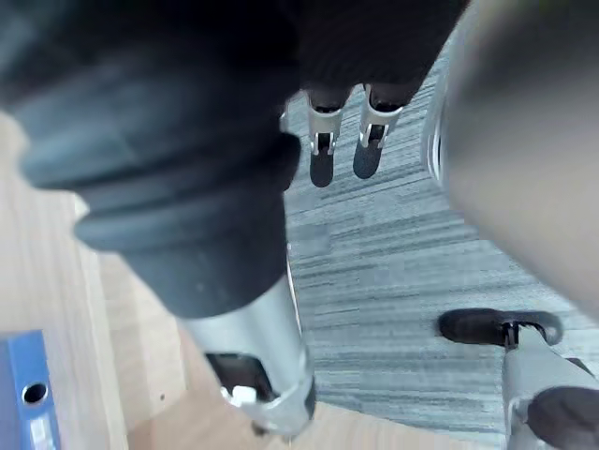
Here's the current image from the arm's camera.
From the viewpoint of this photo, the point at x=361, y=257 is 0.64 m away.
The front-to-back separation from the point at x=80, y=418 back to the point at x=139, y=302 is 0.36 m.
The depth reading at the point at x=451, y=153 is 0.13 m.
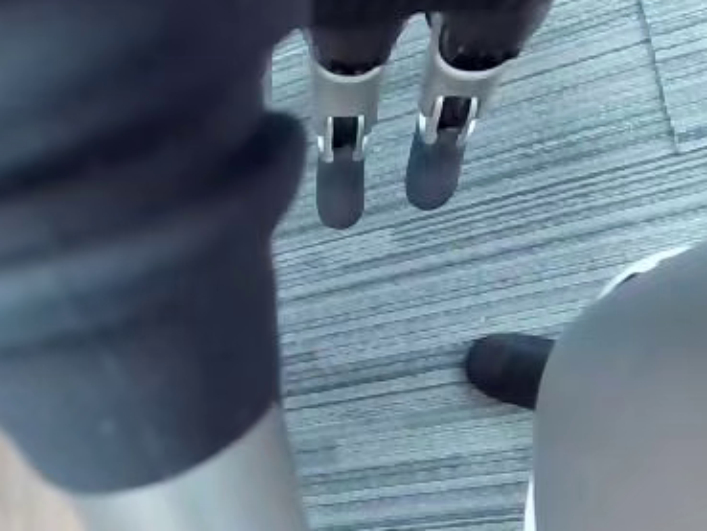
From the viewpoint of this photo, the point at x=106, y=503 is 0.06 m away.
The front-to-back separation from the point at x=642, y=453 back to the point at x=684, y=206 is 0.41 m.
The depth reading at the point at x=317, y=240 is 0.65 m.
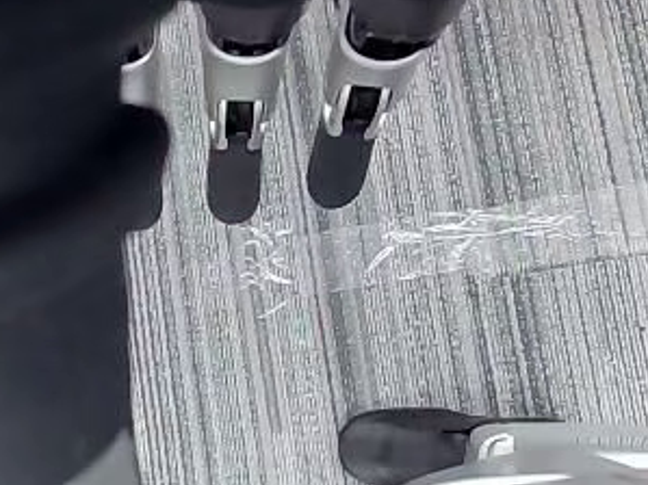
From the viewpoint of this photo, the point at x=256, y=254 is 0.61 m away.
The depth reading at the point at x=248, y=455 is 0.58 m.
